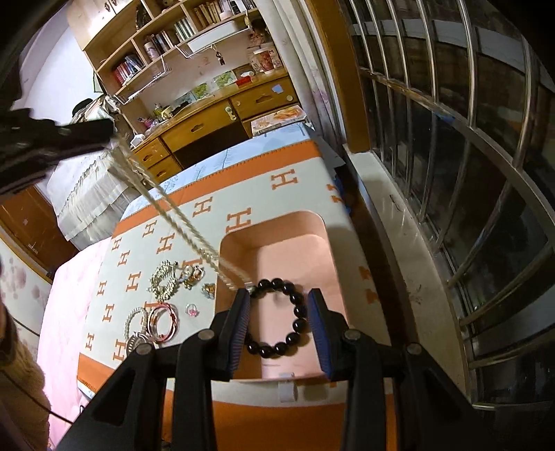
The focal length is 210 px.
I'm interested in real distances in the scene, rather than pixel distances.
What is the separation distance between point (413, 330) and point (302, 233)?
1.450 ft

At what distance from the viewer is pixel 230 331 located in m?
0.08

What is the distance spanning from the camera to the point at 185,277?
1.006ft

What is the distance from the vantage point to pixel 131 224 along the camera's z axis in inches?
20.47

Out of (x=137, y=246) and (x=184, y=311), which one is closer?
(x=184, y=311)

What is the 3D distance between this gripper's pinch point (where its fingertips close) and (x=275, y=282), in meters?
0.11

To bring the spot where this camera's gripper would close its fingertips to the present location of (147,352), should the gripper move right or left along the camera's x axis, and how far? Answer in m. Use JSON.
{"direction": "left", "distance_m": 0.052}

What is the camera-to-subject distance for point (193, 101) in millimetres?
1308

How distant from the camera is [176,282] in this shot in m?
0.31

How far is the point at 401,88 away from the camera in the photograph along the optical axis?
1.235ft

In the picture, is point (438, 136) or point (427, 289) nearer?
point (438, 136)

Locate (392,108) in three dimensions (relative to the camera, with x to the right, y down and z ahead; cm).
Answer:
(34.9, -40.0, 49.3)

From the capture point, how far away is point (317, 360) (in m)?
0.18

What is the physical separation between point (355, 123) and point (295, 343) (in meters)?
0.91

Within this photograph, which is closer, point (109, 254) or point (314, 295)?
point (314, 295)

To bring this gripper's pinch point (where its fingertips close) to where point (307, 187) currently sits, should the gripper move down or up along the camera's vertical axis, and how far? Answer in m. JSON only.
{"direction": "up", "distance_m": 0.119}

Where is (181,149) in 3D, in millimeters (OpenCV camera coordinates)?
(-630, -582, 1193)

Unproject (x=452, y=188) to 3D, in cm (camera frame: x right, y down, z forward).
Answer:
(38.8, -11.2, 34.8)

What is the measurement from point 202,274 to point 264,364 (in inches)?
6.46

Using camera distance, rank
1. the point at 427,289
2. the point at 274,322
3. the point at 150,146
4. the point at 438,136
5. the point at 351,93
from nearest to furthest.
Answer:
the point at 274,322, the point at 438,136, the point at 427,289, the point at 351,93, the point at 150,146

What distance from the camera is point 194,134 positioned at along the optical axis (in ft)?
3.50

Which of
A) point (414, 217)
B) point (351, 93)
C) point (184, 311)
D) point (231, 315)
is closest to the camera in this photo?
point (231, 315)

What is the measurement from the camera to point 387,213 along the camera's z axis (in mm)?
664

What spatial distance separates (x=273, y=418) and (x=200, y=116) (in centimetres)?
126.9

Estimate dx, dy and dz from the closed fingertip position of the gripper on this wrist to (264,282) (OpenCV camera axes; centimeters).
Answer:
(-1.8, 1.4, 11.2)

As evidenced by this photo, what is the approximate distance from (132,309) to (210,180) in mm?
329

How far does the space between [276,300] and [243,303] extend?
0.443 ft
